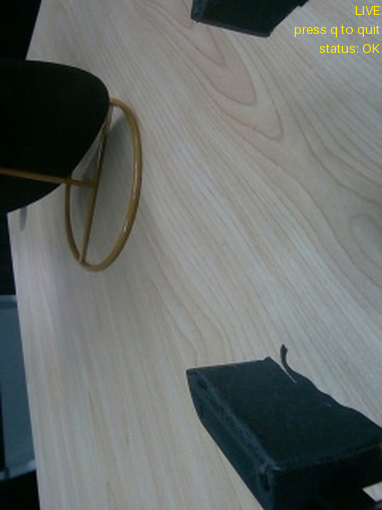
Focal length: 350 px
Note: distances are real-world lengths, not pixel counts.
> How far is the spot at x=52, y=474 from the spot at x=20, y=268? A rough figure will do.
In the real scene, the spot at x=52, y=474 and the spot at x=20, y=268 are separated by 29 cm, point to point.
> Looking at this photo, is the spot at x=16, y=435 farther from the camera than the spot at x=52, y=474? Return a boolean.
true
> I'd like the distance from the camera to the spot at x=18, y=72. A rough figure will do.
The depth at the spot at x=18, y=72 is 20 cm.
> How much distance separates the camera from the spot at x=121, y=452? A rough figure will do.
The distance between the lens and the spot at x=121, y=452 is 28 cm.
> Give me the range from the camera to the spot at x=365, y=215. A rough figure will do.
The distance from the camera to the spot at x=365, y=215 is 13 cm.
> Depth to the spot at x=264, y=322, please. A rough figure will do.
The estimated depth of the spot at x=264, y=322 from the camera is 17 cm.
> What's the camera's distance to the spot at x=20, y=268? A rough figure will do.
The estimated depth of the spot at x=20, y=268 from the camera is 54 cm.
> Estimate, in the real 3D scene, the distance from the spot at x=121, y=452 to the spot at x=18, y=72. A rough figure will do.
A string stretched from the spot at x=121, y=452 to the spot at x=18, y=72 would measure 28 cm.
